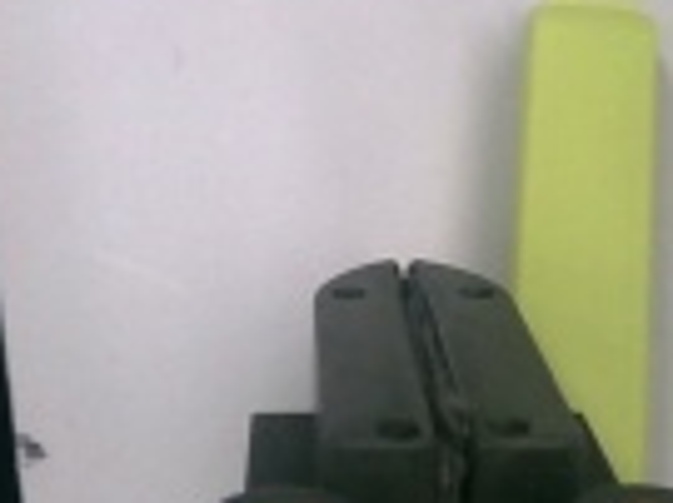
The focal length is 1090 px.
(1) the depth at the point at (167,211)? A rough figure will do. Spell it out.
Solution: one hundred twenty-four millimetres
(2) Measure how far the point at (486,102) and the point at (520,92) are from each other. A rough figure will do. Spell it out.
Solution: four millimetres
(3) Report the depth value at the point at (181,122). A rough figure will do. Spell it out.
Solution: one hundred twenty-seven millimetres
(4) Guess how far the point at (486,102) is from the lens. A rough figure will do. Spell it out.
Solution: one hundred twenty-four millimetres
